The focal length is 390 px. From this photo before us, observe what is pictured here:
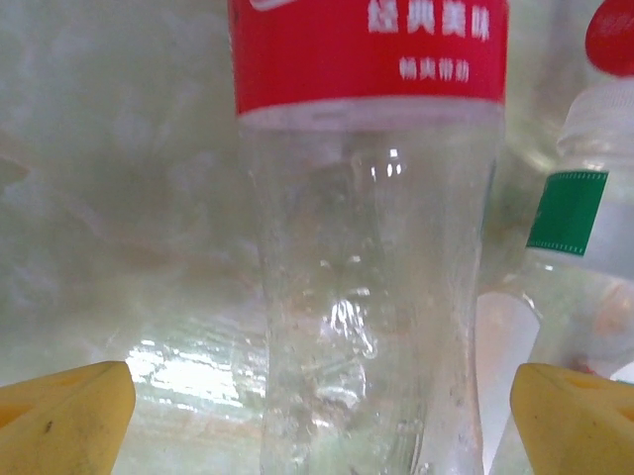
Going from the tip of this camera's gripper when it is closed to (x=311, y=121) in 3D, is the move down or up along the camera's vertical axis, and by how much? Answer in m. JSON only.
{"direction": "up", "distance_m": 0.052}

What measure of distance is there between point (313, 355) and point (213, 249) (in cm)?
5.0

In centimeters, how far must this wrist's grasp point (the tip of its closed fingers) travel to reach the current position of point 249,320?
3.8

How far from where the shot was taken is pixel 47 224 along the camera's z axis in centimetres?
10.2

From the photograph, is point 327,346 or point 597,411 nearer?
point 597,411

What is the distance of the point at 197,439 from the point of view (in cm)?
12.6

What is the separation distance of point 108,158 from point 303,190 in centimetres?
5.5

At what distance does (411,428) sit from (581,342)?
9.8cm

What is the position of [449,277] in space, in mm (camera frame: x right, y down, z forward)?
(48, 15, 143)

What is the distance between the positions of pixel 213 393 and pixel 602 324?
0.180m

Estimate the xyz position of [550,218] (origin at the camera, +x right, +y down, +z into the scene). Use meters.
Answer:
(0.078, -0.006, 0.129)

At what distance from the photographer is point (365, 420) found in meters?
0.141

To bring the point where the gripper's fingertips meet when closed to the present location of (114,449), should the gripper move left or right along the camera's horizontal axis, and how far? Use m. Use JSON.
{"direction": "left", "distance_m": 0.046}

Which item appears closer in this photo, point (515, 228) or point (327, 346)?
point (327, 346)

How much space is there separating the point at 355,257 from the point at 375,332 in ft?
0.093

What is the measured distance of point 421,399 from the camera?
0.145 m

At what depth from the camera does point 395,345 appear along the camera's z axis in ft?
0.450

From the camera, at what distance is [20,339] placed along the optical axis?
104mm

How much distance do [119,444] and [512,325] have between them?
0.493 ft

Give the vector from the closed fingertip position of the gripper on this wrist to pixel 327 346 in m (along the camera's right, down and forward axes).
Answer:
(0.002, 0.008, 0.038)

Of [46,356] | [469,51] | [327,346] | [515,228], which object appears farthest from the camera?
[515,228]

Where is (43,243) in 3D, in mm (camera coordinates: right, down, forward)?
(-73, 2, 103)

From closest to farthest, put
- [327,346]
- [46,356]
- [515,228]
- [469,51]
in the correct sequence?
[469,51] → [46,356] → [327,346] → [515,228]

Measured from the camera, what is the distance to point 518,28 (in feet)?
0.470

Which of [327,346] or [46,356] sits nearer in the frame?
[46,356]

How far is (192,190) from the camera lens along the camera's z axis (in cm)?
11.3

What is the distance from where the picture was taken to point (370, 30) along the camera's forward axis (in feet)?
0.216
